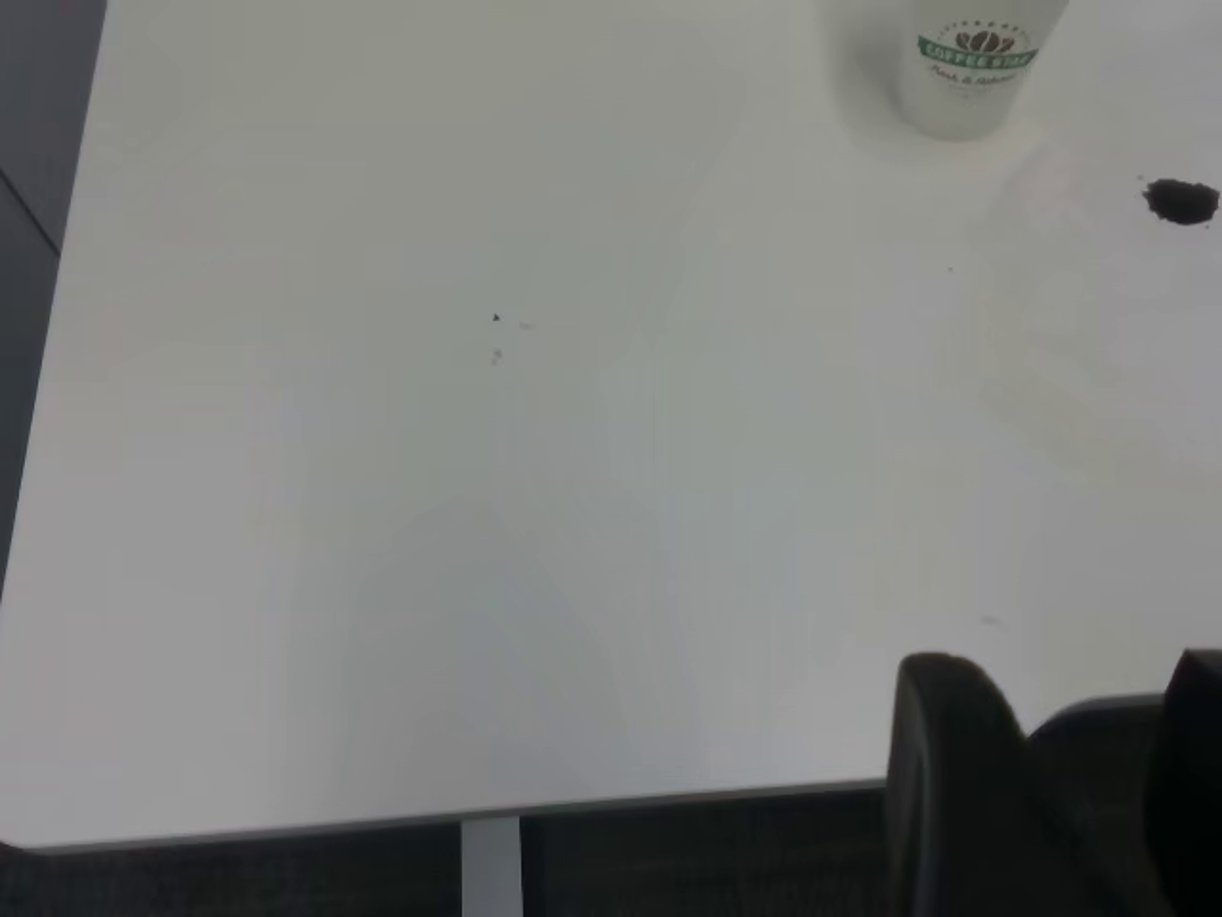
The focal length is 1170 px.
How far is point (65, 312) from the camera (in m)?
0.571
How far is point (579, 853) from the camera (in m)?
1.220
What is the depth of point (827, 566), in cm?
50.3
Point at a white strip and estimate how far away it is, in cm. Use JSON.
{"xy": [489, 839], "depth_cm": 120.7}
